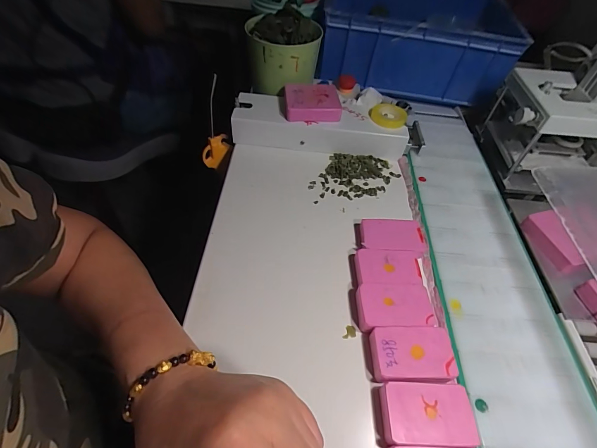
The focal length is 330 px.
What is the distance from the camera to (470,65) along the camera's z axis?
22.29 inches

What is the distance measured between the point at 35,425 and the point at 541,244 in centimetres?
51.2

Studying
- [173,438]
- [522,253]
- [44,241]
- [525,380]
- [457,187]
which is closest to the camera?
[173,438]

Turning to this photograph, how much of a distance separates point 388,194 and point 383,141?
8.2cm

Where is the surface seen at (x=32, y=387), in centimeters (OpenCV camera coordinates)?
(-17.1, 10.5, 21.3)

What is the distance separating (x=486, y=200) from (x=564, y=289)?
0.460 ft

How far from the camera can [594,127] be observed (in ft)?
1.36

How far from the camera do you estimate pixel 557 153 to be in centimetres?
49.0

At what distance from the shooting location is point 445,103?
622mm

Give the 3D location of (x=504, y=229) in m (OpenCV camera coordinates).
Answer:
(0.265, 0.007, 0.424)

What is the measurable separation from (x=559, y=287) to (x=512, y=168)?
180mm

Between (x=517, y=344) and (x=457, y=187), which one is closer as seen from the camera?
(x=517, y=344)

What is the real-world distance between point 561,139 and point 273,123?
1.390 feet

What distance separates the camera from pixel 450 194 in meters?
0.46

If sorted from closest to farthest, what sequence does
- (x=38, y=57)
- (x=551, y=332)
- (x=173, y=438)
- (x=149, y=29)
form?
(x=173, y=438) → (x=551, y=332) → (x=38, y=57) → (x=149, y=29)

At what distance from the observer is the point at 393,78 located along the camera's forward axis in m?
0.61

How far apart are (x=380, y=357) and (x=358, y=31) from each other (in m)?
0.51

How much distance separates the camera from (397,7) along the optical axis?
25.68 inches

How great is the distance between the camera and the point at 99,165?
0.83 meters

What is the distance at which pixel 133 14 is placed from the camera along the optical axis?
789mm

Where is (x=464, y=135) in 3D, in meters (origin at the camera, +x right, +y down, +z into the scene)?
(0.282, -0.151, 0.562)

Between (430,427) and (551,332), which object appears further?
(551,332)
